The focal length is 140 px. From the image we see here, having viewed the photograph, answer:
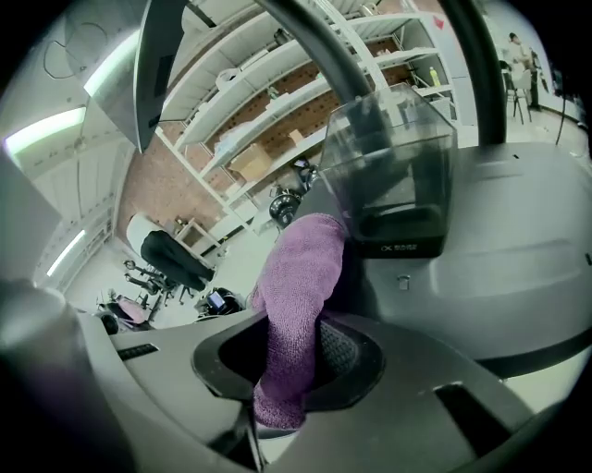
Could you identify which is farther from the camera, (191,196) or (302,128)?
(191,196)

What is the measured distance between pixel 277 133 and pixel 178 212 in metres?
2.318

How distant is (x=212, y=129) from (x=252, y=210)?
135.3 centimetres

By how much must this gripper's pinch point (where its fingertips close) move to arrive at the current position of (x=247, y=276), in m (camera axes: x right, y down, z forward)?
(-0.456, 0.343, 1.263)

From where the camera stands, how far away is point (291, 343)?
6.8cm

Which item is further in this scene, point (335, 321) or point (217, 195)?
point (217, 195)

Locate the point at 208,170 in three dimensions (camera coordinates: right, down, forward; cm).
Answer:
(-88.0, -70.9, 125.4)

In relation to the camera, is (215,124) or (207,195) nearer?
(215,124)

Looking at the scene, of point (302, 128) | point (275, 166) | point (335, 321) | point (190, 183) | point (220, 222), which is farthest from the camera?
point (220, 222)

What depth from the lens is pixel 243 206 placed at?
7.421 ft

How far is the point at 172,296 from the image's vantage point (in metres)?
2.560

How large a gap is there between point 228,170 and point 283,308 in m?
2.244

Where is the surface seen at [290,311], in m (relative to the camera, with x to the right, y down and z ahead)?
(-0.001, 0.045, 0.079)

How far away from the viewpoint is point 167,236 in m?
1.363

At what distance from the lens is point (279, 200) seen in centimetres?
111.1

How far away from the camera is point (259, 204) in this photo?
2199 millimetres

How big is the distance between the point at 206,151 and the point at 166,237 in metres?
1.275

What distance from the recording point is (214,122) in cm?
125.8

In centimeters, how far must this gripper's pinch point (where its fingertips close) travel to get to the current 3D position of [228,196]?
167.1

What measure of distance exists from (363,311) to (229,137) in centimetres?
157.1

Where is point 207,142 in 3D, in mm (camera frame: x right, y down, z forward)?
(-1199, -1348, 1570)

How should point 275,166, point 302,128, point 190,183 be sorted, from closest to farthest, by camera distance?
point 275,166, point 302,128, point 190,183

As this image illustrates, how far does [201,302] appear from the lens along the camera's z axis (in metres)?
0.813

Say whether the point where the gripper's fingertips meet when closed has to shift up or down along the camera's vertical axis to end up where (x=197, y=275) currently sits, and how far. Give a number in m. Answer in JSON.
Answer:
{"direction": "down", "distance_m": 0.465}

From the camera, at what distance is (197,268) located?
1.624m

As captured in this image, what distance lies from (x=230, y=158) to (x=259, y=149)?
2.676 feet

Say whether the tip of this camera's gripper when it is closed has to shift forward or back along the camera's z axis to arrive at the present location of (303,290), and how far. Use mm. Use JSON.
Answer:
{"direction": "back", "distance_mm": 21}
